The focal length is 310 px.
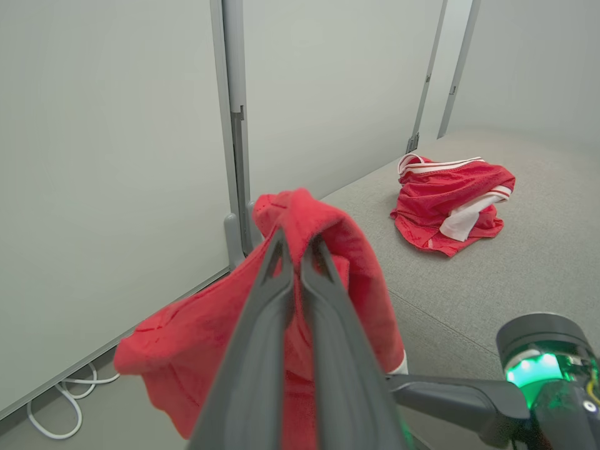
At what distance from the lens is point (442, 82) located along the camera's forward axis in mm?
1318

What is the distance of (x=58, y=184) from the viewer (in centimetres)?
47.1

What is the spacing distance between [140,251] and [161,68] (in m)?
0.358

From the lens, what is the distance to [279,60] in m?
0.705

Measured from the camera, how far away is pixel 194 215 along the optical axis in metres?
0.700

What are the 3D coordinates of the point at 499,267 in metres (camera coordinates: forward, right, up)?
(0.447, 0.295, -0.064)

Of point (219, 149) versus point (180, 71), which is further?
point (219, 149)

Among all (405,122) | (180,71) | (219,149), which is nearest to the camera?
(180,71)

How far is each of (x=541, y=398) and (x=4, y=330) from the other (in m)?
0.701

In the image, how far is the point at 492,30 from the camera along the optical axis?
1102mm

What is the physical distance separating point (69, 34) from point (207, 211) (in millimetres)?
412

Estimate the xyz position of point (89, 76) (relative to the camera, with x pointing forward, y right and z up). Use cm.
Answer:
(44.6, -31.9, 22.4)

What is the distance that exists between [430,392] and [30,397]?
2.503 feet

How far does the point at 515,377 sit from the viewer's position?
13.8 cm

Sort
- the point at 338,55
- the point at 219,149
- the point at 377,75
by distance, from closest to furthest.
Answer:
1. the point at 219,149
2. the point at 338,55
3. the point at 377,75

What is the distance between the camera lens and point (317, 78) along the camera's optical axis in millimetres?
822

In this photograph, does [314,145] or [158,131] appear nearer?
[158,131]

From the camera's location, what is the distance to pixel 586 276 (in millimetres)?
437

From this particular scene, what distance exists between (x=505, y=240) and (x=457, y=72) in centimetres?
106.8

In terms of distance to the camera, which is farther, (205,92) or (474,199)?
(205,92)

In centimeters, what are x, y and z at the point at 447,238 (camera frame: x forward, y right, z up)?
(49.0, 23.7, -2.1)

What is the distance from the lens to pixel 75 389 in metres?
0.645

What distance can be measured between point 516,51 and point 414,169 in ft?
3.226
